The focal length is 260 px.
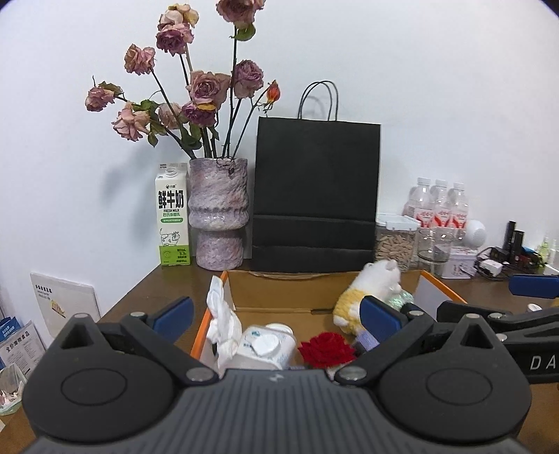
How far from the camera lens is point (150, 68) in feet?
1.288

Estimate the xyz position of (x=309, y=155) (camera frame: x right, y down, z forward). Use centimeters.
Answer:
(6.4, -15.4, 49.6)

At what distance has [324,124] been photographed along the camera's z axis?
48.2 cm

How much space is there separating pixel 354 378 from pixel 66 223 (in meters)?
0.954

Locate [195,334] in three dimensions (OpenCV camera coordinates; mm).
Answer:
(-116, 142, 335)

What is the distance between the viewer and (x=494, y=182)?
1.916 feet

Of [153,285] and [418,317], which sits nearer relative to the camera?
[418,317]

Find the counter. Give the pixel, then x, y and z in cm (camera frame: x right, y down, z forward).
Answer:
(146,290), at (-25.0, 10.8, 44.8)

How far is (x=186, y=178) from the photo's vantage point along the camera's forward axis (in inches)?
21.35

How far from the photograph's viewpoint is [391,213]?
0.627m

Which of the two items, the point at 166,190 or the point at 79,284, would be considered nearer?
the point at 166,190

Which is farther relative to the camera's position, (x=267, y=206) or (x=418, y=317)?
(x=267, y=206)

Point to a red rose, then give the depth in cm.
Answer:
[326,349], 25.0 cm

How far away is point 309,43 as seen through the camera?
521 millimetres

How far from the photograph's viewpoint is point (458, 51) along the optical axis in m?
0.486

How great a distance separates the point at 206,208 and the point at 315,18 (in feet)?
1.833

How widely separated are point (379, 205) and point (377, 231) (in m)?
0.124

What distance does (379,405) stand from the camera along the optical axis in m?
0.046

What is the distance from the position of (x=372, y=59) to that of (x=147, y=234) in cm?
76.4

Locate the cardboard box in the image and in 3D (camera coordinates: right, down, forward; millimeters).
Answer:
[279,291], at (3, 89, 394)

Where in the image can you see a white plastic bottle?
(282, 327)
